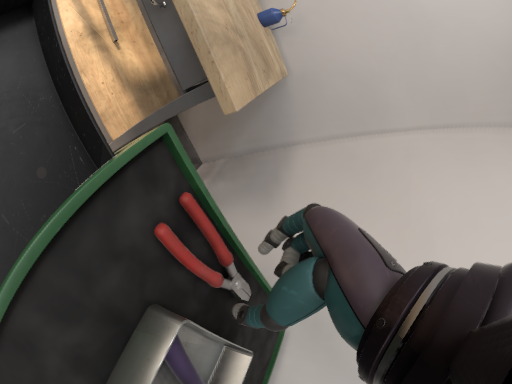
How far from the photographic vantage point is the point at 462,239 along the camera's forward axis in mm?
320

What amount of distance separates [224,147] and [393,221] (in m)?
1.09

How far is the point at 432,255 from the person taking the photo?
34.8cm

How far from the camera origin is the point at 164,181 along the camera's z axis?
0.17 meters

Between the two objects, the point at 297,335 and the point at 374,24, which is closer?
the point at 297,335

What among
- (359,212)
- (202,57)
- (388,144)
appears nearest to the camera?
(202,57)

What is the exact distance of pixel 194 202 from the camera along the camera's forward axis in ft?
0.60

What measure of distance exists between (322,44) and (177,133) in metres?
1.10

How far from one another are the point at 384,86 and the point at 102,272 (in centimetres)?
112.7

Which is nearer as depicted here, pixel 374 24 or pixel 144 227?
pixel 144 227

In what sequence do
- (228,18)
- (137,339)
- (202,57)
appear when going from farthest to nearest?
(228,18) > (202,57) > (137,339)

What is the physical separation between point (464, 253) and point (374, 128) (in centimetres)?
78.4

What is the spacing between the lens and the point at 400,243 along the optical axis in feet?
1.39

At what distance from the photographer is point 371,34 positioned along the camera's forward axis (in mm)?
595

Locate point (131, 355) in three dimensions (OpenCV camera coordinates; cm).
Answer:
(-9.3, 12.3, 9.2)

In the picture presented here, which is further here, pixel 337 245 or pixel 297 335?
pixel 297 335

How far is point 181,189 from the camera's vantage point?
18.5 centimetres

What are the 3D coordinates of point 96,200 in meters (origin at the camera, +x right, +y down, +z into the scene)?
(-0.112, 0.006, 0.108)

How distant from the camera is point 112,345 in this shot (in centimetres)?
9.1

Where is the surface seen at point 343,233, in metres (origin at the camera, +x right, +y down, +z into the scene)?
(0.045, 0.022, 0.095)

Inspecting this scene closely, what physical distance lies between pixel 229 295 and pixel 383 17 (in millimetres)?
1143

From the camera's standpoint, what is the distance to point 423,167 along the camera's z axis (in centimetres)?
58.5

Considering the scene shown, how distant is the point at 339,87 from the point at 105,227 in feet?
3.40
